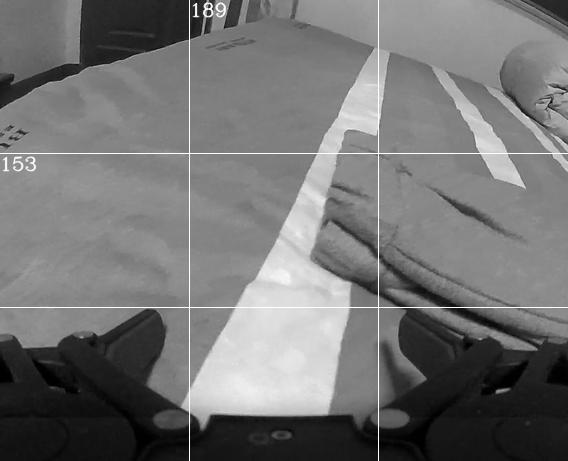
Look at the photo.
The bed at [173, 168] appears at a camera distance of 0.25 metres.
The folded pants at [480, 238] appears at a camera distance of 0.23 metres.
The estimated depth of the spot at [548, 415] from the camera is 0.05 metres.
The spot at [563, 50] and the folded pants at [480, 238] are 0.90 metres apart.
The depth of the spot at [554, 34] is 1.22 metres.
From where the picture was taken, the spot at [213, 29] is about 1.52 metres away.
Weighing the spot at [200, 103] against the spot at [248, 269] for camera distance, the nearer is the spot at [248, 269].
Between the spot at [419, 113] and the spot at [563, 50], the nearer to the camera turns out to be the spot at [419, 113].
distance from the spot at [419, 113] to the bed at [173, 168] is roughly 0.41 metres
